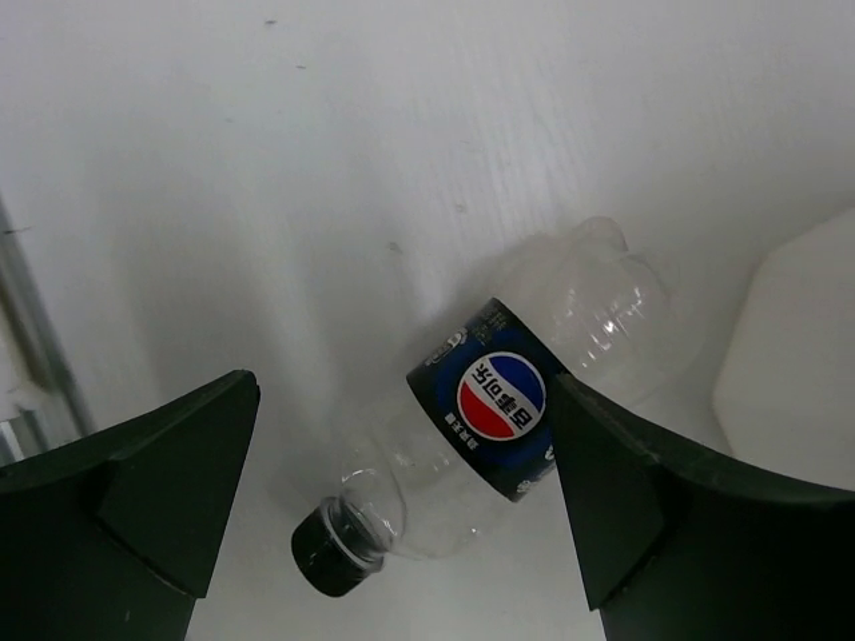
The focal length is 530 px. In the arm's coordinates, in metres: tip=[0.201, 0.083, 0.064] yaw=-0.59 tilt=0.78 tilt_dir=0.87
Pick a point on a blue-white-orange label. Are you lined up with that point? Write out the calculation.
Blue-white-orange label: at (482, 386)
Spot straight below the gripper: (389, 352)
Gap right in the picture ≈ 0.026 m
Gap up in the picture ≈ -0.002 m
Picture right, in the arm's axes = (cos(yaw), sin(yaw)) = (cos(-0.59), sin(-0.59)) = (0.831, -0.556)
Picture up, in the arm's axes = (-sin(yaw), cos(yaw)) = (0.556, 0.831)
Move = gap right · picture right + gap up · picture up = 0.026 · (0.831, -0.556) + (-0.002) · (0.556, 0.831) = (0.020, -0.016) m
Target = tip + move = (0.201, 0.083) + (0.020, -0.016) = (0.221, 0.067) m
Distance to move = √(0.020² + (-0.016)²) = 0.026 m
Lined up (within 0.02 m)? 0.026 ≥ 0.02, so no
